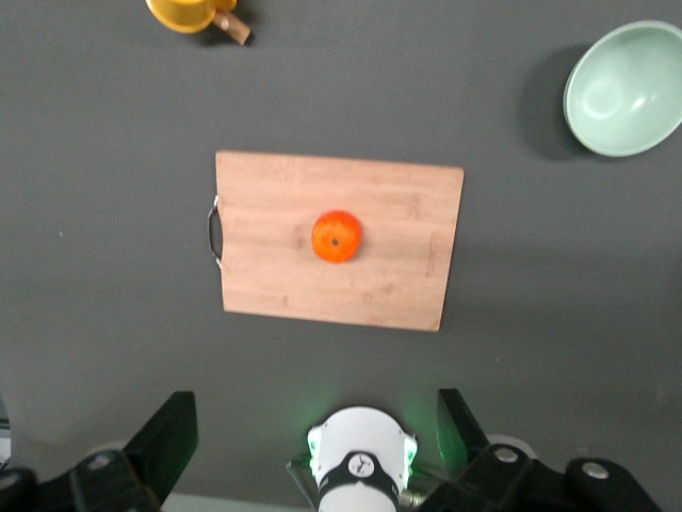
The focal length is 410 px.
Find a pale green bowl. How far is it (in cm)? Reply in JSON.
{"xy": [623, 88], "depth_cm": 48.7}
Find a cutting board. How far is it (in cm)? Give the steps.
Pixel: (273, 196)
Endpoints: (222, 231), (452, 249)
Apparent size = √((452 - 222)² + (249 - 231)²) = 231 px
Actual size ≈ 32.6 cm
Depth = focal length · actual size / apparent size = 410 · 32.6 / 231 = 57.9 cm
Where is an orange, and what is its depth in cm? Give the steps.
Pixel: (337, 229)
Endpoints: (324, 259), (348, 213)
Apparent size = √((348 - 324)² + (259 - 213)²) = 52 px
Actual size ≈ 6.9 cm
Depth = focal length · actual size / apparent size = 410 · 6.9 / 52 = 54.4 cm
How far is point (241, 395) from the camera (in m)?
0.697
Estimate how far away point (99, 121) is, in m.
0.561
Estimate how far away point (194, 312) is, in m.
0.650
